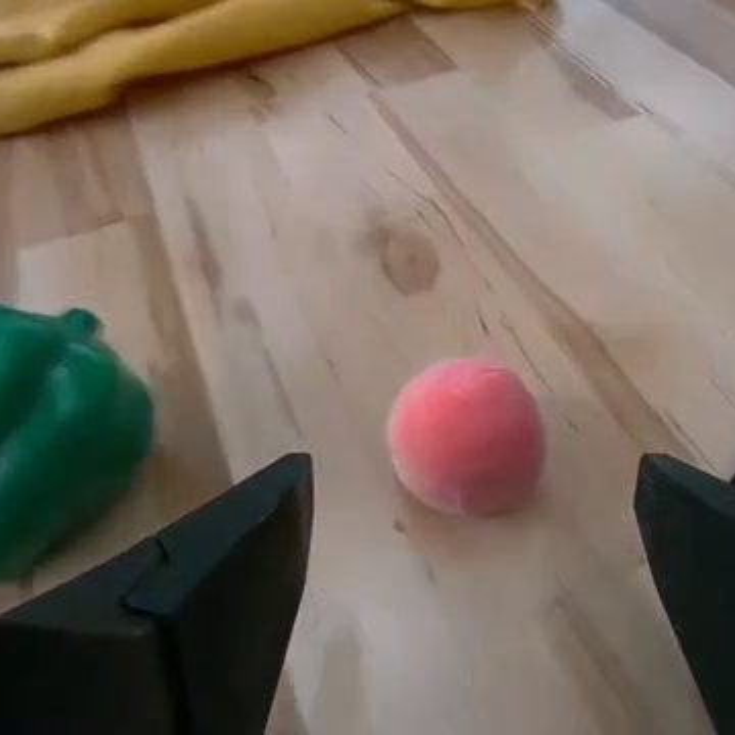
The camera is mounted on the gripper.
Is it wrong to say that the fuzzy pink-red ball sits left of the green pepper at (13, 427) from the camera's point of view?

Yes.

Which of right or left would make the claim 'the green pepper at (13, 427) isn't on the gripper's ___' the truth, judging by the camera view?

Right.

